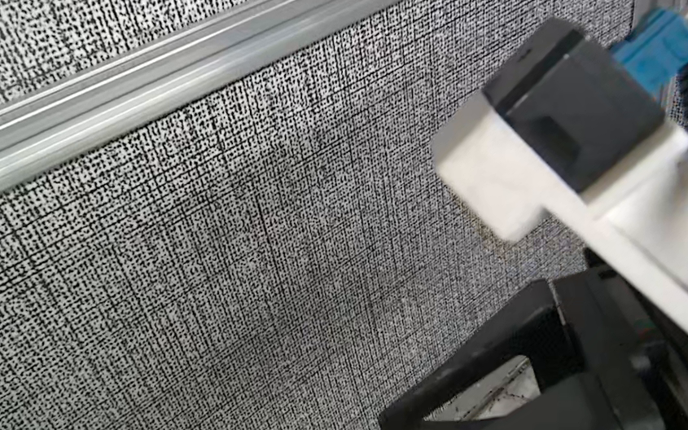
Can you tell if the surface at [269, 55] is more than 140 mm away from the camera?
yes
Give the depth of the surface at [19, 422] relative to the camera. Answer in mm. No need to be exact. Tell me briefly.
Roughly 351 mm from the viewpoint.
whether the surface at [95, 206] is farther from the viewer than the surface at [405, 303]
no
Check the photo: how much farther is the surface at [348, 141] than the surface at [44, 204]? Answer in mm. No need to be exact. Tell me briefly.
By about 135 mm.
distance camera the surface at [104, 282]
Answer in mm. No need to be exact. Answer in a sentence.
The camera is 356 mm from the surface at [104, 282].
